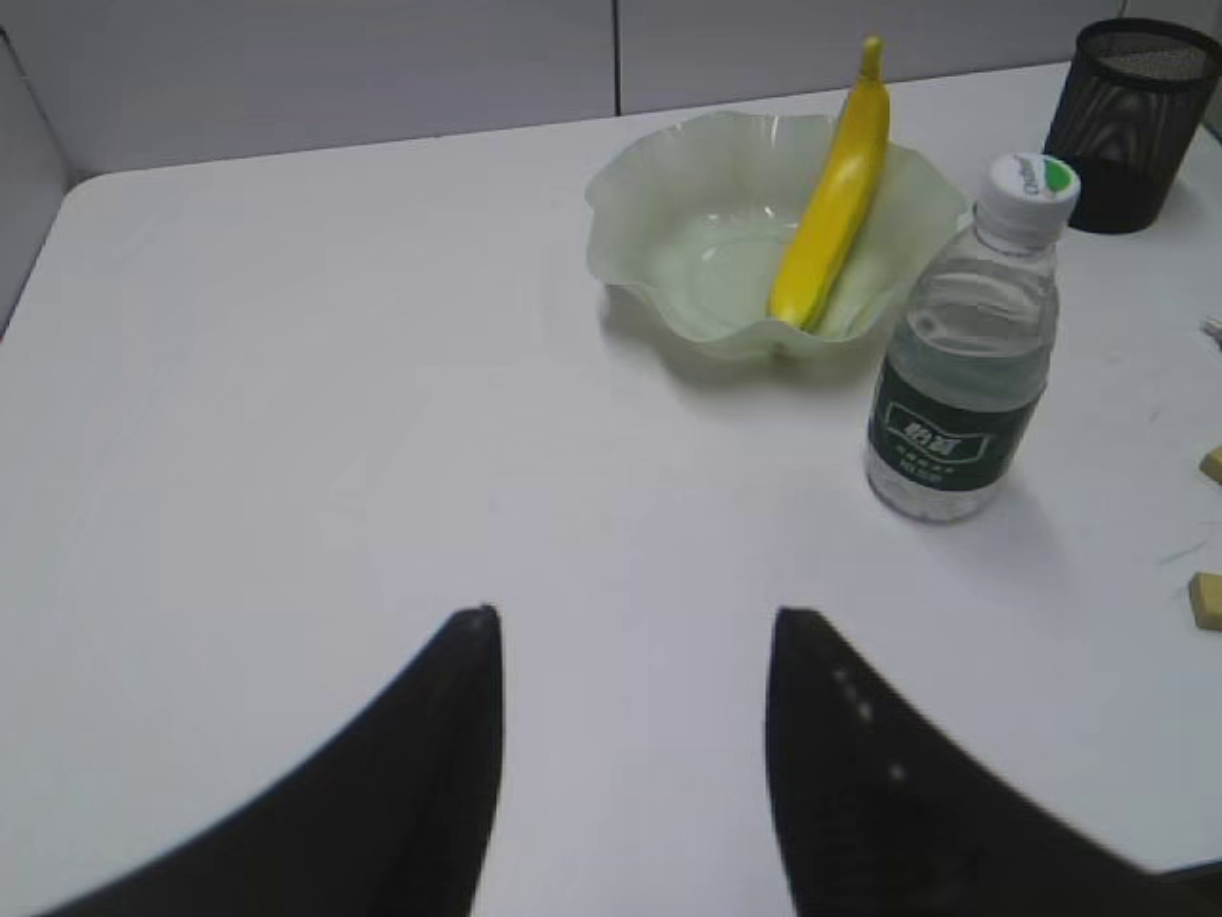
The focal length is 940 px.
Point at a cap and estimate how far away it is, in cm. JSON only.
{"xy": [1028, 195], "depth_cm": 32.6}
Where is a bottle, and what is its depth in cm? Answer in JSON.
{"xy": [965, 367], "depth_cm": 37.0}
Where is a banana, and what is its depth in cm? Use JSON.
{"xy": [812, 262], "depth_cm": 52.2}
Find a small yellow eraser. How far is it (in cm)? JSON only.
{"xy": [1207, 583], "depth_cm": 39.7}
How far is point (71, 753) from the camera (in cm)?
37.4
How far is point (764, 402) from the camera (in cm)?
49.5
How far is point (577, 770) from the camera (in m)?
0.361
